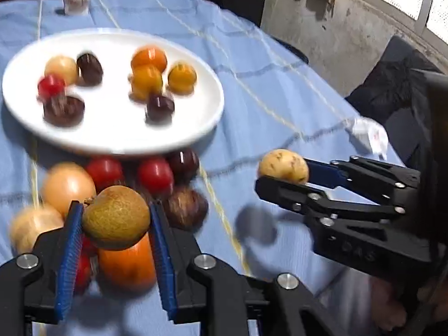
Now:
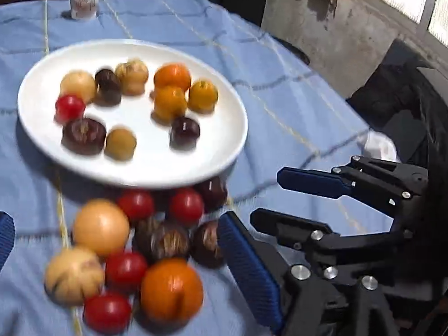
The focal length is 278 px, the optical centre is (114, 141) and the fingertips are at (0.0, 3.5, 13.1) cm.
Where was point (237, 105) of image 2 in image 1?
[216, 85]
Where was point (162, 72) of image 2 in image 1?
[139, 55]
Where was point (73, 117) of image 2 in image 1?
[53, 95]
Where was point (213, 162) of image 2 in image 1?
[184, 135]
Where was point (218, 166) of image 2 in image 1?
[189, 138]
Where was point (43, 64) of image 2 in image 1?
[29, 50]
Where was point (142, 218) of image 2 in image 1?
[109, 183]
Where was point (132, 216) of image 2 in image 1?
[99, 182]
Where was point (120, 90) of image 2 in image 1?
[101, 73]
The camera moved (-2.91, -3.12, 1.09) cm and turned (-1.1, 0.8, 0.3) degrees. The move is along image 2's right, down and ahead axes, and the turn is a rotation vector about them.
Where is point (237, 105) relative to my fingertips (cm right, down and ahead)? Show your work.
Match in image 1: (216, 85)
Lens distortion: too large to triangulate
Depth ≈ 30.8 cm
Right of the camera ≈ 14.8 cm
Down from the camera ≈ -4.4 cm
From the fingertips = (right, down, depth) − fingertips = (14.8, -4.4, 30.8) − (0.0, 3.5, 13.1) = (14.8, -7.9, 17.7) cm
Is that point where the fingertips would close? no
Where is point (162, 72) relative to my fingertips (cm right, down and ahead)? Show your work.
Match in image 1: (139, 55)
Lens distortion: small
Without the rotation = (139, 55) rotated by (1.1, -0.8, -0.3) degrees = (135, 49)
Disparity in x = 135 − 162 = -27 px
Pixels from centre = 135 − 114 = 21 px
Depth = (focal length × move right − pixels from centre × move ahead) ÷ disparity = (278 × (-2.91) − 21 × 1.09) ÷ (-27) = (-808.98 − 22.89) ÷ (-27) = -831.87 ÷ (-27) = 30.8 cm
Right of the camera ≈ 5.5 cm
Down from the camera ≈ -8.0 cm
From the fingertips = (right, down, depth) − fingertips = (5.5, -8.0, 30.8) − (0.0, 3.5, 13.1) = (5.5, -11.5, 17.7) cm
Is that point where the fingertips would close? no
